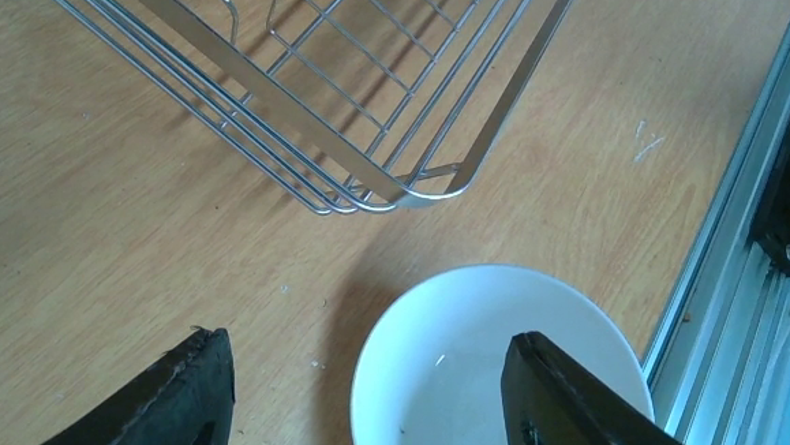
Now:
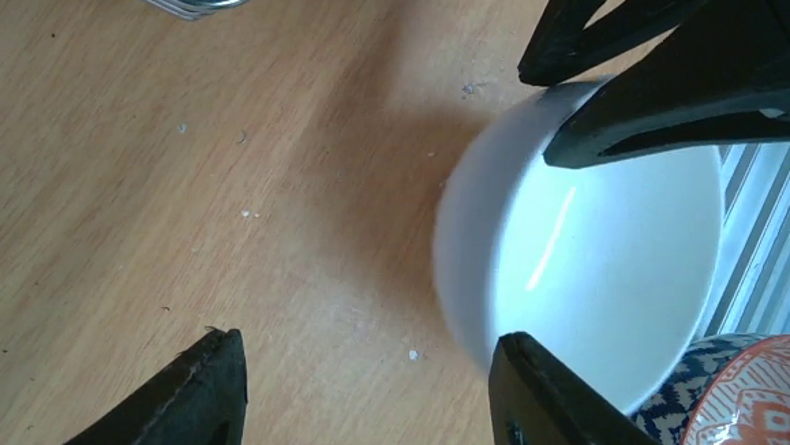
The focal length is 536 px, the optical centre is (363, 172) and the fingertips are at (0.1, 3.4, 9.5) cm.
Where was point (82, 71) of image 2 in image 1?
[228, 235]
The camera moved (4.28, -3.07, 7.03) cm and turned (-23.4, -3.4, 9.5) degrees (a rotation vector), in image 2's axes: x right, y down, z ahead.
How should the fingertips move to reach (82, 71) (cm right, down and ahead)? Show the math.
Match in image 1: (228, 235)
Lens distortion: small
With the camera's turn undone = (228, 235) rotated by (23.4, 3.4, -9.5) degrees = (252, 33)
Shift in x = 252 - 82 = 170 px
Pixels from centre = 252 - 363 = -111 px
Depth = (focal length × move right - pixels from centre × move ahead) / shift = (536 × 4.28 - (-111) × 7.03) / 170 = (2294.08 - (-780.33)) / 170 = 3074.41 / 170 = 18.1 cm
Right of the camera = (x - centre x) × depth / focal length = (82 - 363) × 18.1 / 536 = -9.5 cm
Down from the camera = (y - centre y) × depth / focal length = (71 - 172) × 18.1 / 536 = -3.4 cm
Offset = (right, down, depth) - fingertips = (-9.5, -3.4, 18.1) - (0.1, 3.4, 9.5) = (-9.6, -6.8, 8.6) cm
If I closed now, would that point be between the fingertips? no
